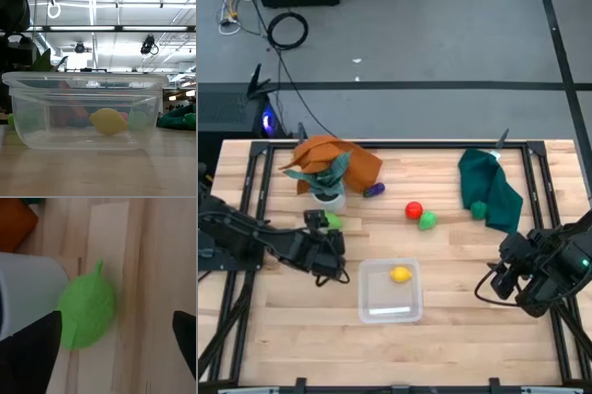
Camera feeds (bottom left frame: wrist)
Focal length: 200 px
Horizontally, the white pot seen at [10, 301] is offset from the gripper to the left.
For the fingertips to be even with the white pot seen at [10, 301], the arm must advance 47 mm.
